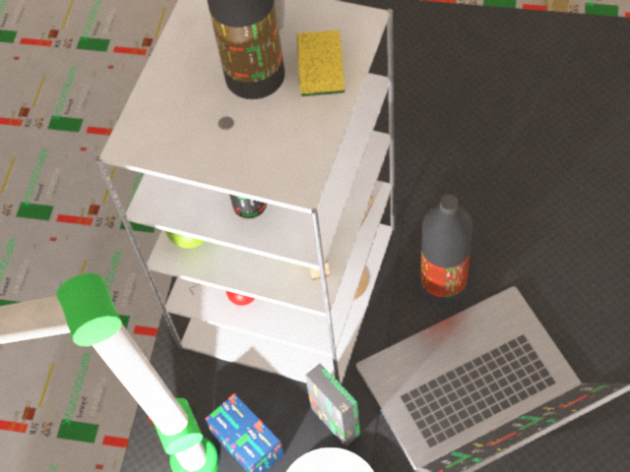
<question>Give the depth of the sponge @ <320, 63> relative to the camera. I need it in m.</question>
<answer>1.53 m</answer>
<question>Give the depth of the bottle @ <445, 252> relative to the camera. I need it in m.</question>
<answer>1.89 m</answer>
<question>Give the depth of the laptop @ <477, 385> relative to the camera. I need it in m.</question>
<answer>1.97 m</answer>
